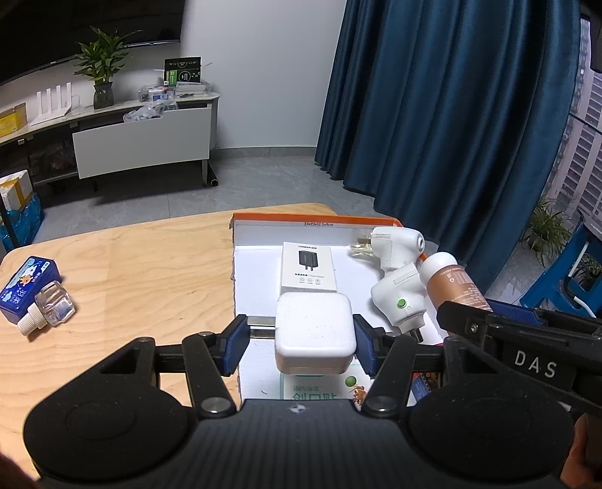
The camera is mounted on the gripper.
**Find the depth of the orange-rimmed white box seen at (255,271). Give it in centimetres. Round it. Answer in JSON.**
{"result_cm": 33}

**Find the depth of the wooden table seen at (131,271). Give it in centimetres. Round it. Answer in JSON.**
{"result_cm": 30}

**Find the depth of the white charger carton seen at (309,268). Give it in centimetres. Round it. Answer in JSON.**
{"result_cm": 30}

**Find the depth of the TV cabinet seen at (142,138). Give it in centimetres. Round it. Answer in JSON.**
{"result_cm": 93}

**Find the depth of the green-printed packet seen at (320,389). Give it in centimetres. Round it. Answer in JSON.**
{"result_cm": 19}

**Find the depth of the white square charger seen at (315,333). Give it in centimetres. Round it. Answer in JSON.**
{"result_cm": 13}

